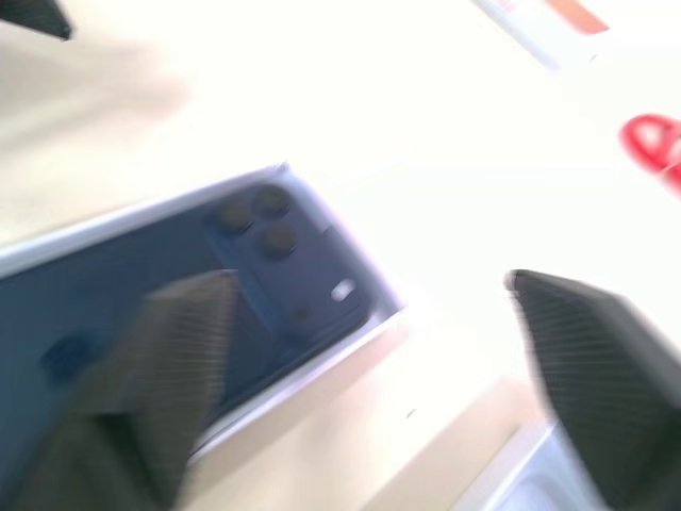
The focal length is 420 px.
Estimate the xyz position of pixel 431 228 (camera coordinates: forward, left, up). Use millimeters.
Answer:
(230, -53, 14)

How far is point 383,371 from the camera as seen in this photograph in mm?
173

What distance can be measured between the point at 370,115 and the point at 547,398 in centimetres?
22.2

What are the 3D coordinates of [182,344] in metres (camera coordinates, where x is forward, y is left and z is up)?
(0.072, 0.026, -0.015)

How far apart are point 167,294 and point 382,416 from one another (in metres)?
0.115

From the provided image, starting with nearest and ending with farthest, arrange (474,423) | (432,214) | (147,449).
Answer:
(147,449) < (474,423) < (432,214)

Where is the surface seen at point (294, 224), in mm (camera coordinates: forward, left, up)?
(185, 18, 13)

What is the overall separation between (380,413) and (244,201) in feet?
0.342

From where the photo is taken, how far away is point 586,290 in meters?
0.079

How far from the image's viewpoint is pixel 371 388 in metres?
0.169

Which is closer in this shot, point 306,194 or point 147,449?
point 147,449

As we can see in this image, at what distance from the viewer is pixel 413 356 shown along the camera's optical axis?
180 millimetres

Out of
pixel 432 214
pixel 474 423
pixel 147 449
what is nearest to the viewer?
pixel 147 449

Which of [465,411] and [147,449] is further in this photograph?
[465,411]

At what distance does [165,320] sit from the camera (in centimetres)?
6.9

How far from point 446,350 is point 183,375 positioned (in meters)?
0.138

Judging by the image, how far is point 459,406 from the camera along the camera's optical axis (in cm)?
17.4

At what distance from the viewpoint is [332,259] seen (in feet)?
0.591

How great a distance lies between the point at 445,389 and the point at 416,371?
0.014m

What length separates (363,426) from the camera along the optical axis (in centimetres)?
16.1

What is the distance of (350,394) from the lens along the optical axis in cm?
16.5
